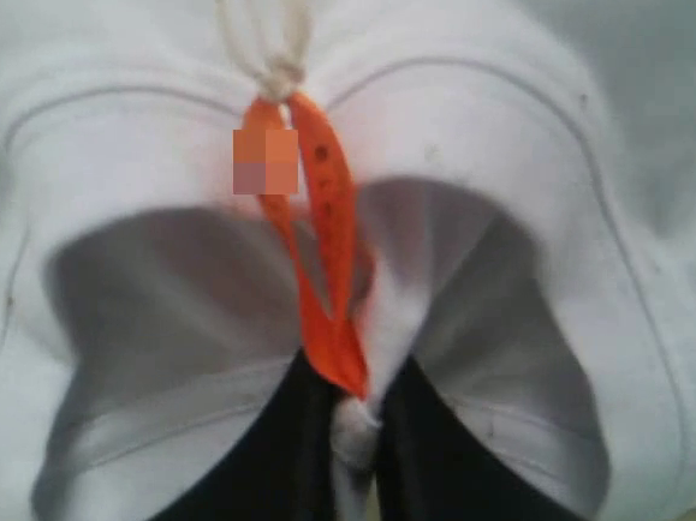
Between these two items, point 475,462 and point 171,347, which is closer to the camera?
point 475,462

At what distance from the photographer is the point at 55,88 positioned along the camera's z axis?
10.2 cm

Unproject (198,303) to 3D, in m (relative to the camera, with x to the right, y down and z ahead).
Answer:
(-0.029, 0.008, 0.117)

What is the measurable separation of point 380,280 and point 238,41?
4.9cm

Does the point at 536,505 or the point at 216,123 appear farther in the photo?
the point at 216,123

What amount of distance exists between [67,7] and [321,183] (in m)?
0.05

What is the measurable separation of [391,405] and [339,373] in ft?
0.04

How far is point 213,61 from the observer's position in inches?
4.09

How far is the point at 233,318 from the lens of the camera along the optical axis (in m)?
0.12

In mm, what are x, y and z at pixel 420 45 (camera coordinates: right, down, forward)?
(13, -38, 102)

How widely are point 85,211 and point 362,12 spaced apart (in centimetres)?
6.0

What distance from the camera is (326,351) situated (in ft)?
0.34

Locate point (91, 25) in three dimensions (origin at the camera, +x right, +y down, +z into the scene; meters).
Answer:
(-0.045, -0.041, 0.102)

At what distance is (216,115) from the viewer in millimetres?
104

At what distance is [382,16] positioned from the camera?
4.06 inches

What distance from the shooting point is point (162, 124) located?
0.10m

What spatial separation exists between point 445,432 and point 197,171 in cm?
6.0

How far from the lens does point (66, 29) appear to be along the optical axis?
0.10 metres

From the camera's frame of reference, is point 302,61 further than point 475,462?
Yes

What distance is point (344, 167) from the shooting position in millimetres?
101
